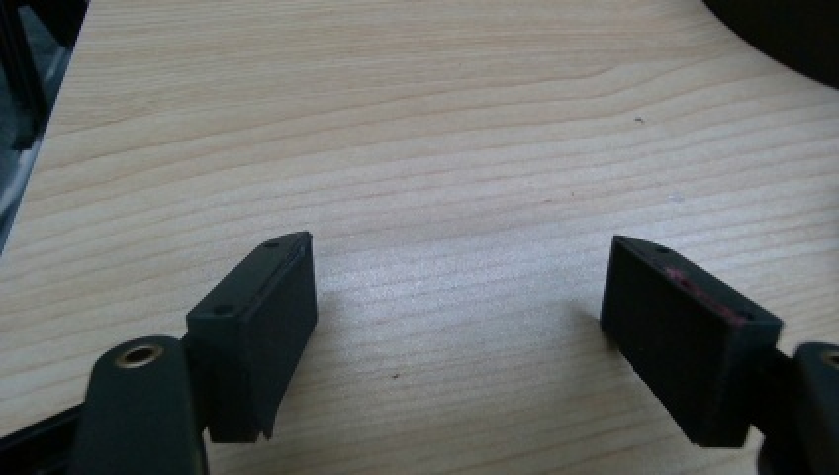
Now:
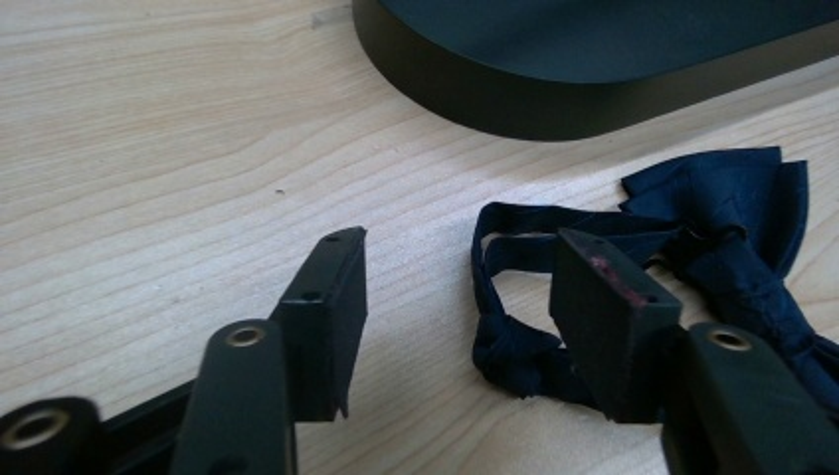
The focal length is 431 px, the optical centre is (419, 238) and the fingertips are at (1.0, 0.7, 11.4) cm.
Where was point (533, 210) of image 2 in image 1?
out of view
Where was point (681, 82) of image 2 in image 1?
out of view
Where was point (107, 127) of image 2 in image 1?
[461, 38]
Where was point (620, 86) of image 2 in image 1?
out of view
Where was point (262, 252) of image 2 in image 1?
[629, 172]
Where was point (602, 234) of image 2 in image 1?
out of view
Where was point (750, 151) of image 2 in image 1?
out of view
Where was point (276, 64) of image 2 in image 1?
[614, 6]
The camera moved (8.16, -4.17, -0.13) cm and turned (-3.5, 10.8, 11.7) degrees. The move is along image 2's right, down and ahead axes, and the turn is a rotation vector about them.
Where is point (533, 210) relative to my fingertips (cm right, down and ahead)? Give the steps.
Same point in image 1: out of view, so can't triangulate
Depth ~ 13.1 cm
Right of the camera = (x - centre x) * depth / focal length = (533 - 419) * 13.1 / 431 = 3.5 cm
Down from the camera = (y - centre y) * depth / focal length = (210 - 238) * 13.1 / 431 = -0.9 cm
From the fingertips = (right, down, depth) - fingertips = (3.5, -0.9, 13.1) - (1.0, 0.7, 11.4) = (2.5, -1.6, 1.7) cm
Is that point where the fingertips would close? no
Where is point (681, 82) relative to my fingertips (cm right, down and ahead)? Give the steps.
Same point in image 1: out of view, so can't triangulate
Depth ~ 15.5 cm
Right of the camera = (x - centre x) * depth / focal length = (681 - 419) * 15.5 / 431 = 9.4 cm
Down from the camera = (y - centre y) * depth / focal length = (82 - 238) * 15.5 / 431 = -5.6 cm
From the fingertips = (right, down, depth) - fingertips = (9.4, -5.6, 15.5) - (1.0, 0.7, 11.4) = (8.4, -6.3, 4.1) cm
Is that point where the fingertips would close? no
